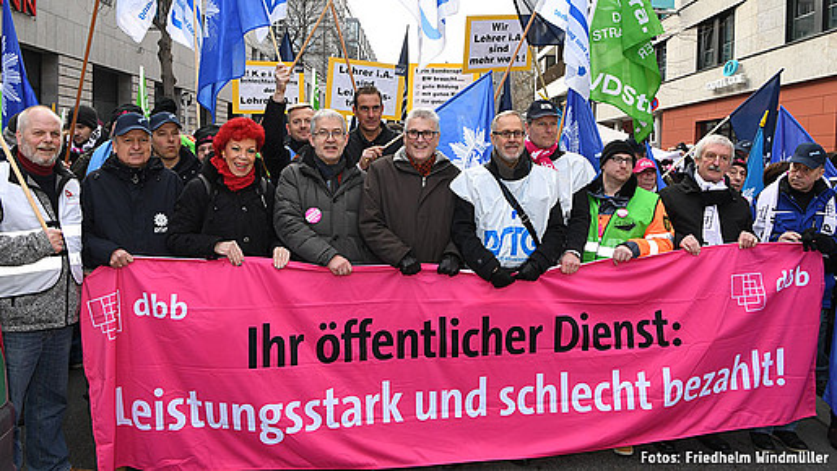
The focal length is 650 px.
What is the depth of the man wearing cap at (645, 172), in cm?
568.4
